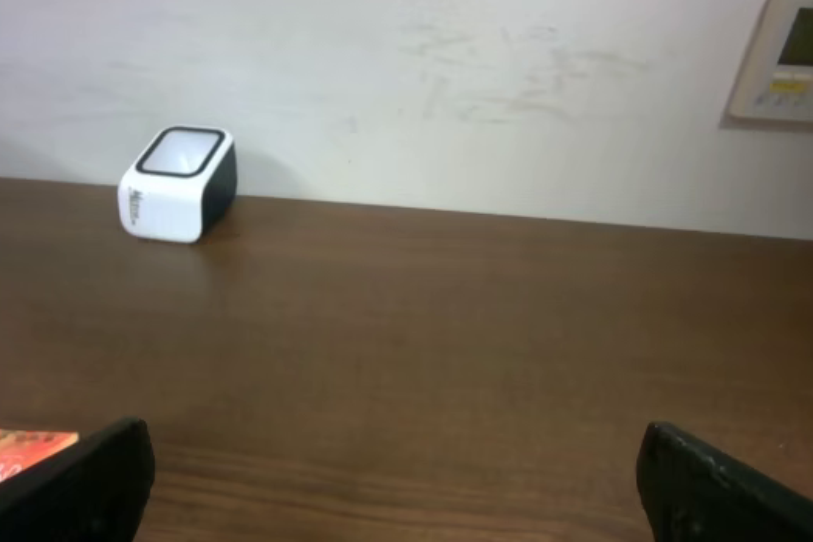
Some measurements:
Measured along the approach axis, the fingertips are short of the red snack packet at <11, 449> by 12cm.
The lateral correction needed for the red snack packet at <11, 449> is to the left.
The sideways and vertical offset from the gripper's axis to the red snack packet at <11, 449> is 20cm left and 12cm down.
